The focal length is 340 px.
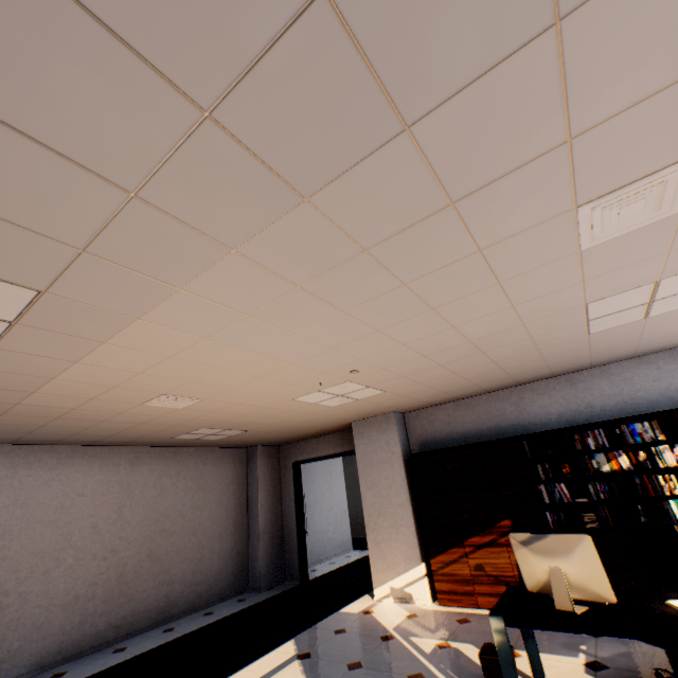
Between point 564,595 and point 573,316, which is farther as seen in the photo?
point 573,316

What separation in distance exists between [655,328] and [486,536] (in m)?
3.53

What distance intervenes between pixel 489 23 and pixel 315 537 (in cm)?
1068

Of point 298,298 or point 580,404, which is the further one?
point 580,404

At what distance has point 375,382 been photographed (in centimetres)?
444

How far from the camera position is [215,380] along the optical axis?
3605 millimetres

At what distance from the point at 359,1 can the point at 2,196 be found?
1.47m

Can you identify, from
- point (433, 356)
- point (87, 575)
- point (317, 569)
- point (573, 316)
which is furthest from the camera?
point (317, 569)

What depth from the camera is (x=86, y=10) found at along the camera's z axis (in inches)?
34.2

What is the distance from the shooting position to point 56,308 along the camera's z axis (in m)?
2.05

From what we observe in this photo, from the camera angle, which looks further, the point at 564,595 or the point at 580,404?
the point at 580,404

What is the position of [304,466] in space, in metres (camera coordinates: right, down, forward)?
(-1.02, 3.77, 10.01)

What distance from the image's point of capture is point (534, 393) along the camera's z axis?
549cm

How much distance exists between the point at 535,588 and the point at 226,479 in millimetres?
6663

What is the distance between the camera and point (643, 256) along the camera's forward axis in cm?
232

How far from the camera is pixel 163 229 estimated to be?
158 cm

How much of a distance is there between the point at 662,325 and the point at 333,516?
9.37 meters

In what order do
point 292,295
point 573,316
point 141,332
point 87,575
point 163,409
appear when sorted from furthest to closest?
point 87,575
point 163,409
point 573,316
point 141,332
point 292,295

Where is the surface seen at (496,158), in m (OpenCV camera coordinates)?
(0.67, -0.77, 1.44)

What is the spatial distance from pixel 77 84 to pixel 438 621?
621 centimetres

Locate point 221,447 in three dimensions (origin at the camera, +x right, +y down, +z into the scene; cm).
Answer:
(-276, 256, 800)

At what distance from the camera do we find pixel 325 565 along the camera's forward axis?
29.2 ft

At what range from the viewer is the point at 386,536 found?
19.4 ft
